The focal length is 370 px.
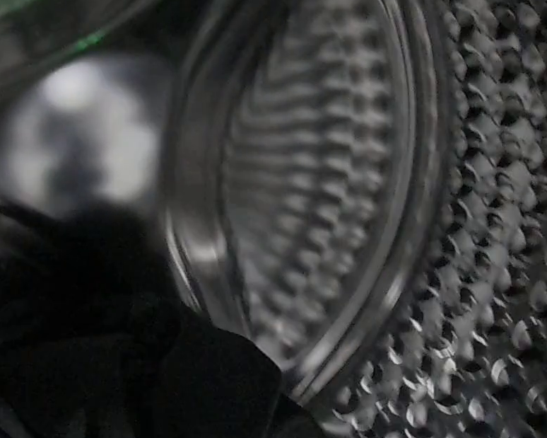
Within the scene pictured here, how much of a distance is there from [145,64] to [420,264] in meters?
0.22

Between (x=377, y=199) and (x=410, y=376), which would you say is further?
(x=377, y=199)

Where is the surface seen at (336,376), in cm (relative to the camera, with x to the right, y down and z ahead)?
(5.3, 11.9, 27.2)

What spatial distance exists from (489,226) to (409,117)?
9.4cm

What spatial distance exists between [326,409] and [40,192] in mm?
242

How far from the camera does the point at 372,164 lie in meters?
0.28

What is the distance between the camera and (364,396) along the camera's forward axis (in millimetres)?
247

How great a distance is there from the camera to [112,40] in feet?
0.50

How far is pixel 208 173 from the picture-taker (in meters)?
0.18

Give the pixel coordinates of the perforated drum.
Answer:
[521,158]

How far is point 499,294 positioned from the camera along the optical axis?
21.5cm

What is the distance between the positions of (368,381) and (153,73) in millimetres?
239

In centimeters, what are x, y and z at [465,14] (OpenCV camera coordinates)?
(12.6, -13.3, 22.4)

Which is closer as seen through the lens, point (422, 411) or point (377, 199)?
point (422, 411)

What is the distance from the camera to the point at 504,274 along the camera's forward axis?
0.22 meters

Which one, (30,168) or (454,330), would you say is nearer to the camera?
(30,168)

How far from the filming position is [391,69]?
0.842ft

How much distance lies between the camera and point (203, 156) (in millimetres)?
178
